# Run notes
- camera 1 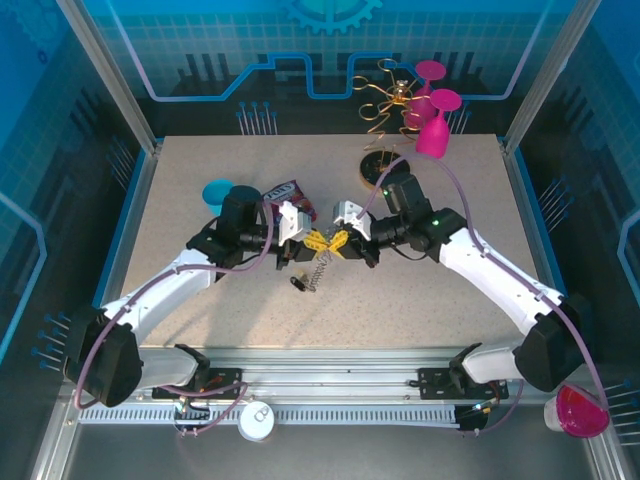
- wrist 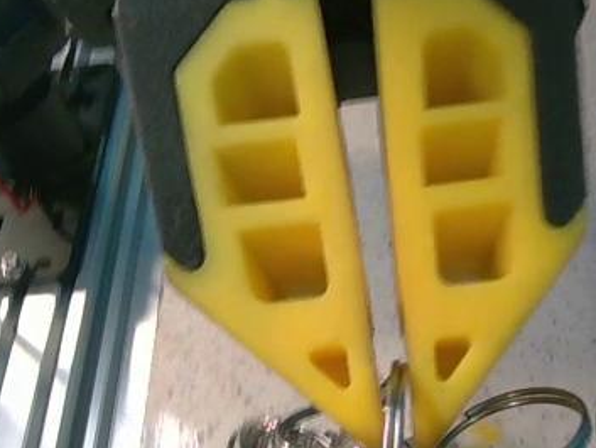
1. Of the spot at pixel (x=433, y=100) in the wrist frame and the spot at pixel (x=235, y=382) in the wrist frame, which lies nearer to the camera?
Should be the spot at pixel (x=433, y=100) in the wrist frame.
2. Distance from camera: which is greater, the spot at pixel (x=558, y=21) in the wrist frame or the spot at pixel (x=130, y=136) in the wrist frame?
Probably the spot at pixel (x=130, y=136) in the wrist frame.
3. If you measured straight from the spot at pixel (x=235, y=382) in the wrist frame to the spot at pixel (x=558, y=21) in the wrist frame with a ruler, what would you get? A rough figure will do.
0.31 metres
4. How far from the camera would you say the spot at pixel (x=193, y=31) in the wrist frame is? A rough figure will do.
It's roughly 0.09 metres from the lens.
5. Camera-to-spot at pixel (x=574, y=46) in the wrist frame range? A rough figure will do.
Around 0.08 metres.
